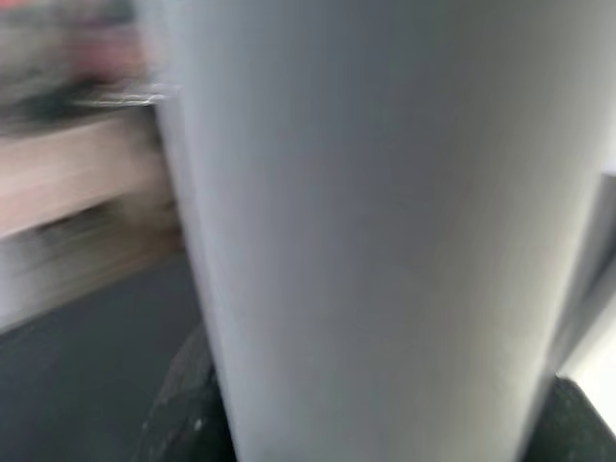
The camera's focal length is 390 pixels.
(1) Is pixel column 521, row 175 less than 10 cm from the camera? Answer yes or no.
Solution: Yes
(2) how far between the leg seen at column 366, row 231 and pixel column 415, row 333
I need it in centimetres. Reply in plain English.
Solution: Taking depth into account, the leg seen at column 366, row 231 and pixel column 415, row 333 are 1.8 cm apart.
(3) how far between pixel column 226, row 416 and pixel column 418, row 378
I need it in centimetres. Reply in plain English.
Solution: distance from pixel column 226, row 416 to pixel column 418, row 378 is roughly 3.4 cm
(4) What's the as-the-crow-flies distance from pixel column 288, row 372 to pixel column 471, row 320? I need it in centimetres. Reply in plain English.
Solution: The 3D distance between pixel column 288, row 372 and pixel column 471, row 320 comes to 3.0 cm.
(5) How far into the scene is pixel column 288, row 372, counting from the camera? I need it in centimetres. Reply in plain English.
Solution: From the viewpoint of this photo, pixel column 288, row 372 is 6.5 cm away.
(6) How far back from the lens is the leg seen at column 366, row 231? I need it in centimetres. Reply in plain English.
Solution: The leg seen at column 366, row 231 is at a depth of 5.1 cm.
